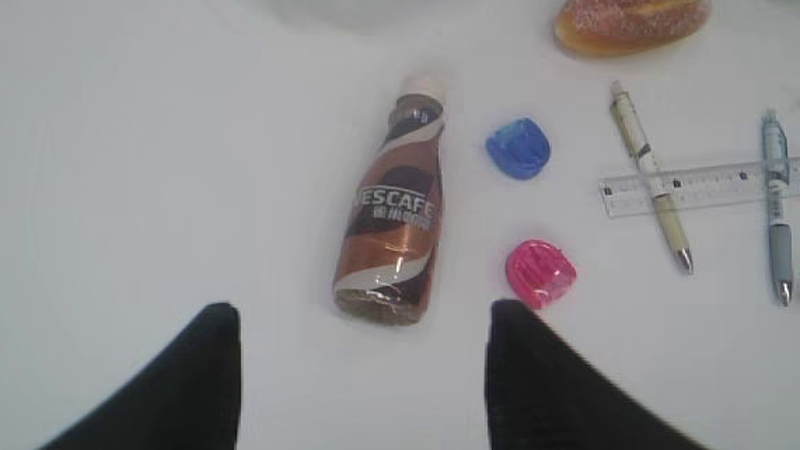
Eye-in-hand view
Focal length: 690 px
How far is the bread @ (646, 3) from my fingertips?
0.442 m
